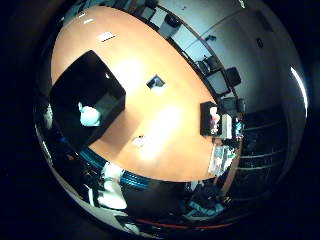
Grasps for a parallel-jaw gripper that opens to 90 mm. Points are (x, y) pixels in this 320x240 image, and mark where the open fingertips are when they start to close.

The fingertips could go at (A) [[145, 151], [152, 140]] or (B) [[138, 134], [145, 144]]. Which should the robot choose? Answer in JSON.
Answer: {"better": "B", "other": "misses"}

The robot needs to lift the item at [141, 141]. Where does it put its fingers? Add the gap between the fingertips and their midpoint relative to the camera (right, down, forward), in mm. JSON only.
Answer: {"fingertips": [[137, 135], [142, 146]], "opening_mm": 84, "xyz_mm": [-194, 255, 445]}

